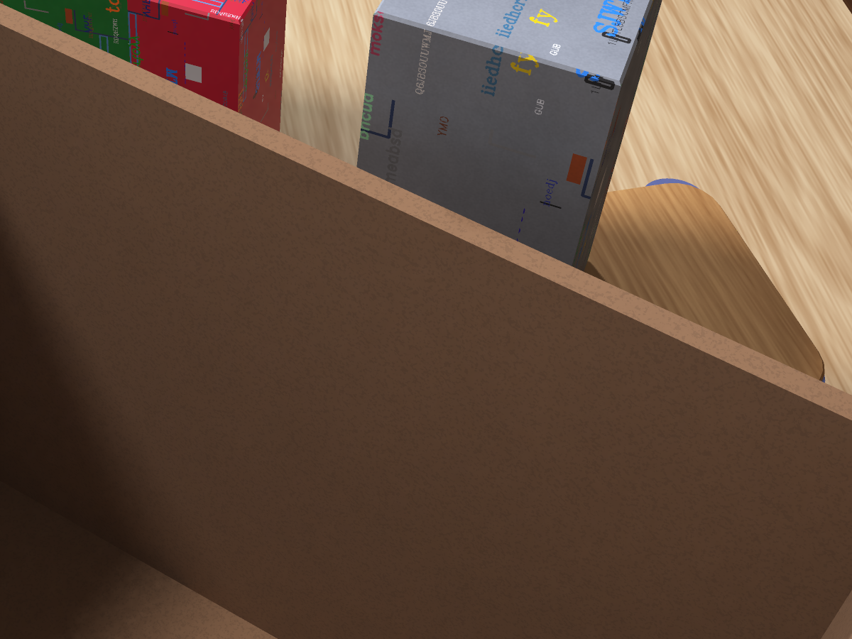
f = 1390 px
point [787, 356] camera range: 48.1 cm
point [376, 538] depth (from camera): 41.6 cm
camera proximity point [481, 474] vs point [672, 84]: Point [481, 474]
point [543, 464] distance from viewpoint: 35.6 cm
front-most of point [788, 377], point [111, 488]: Point [788, 377]
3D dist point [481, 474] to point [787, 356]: 15.8 cm
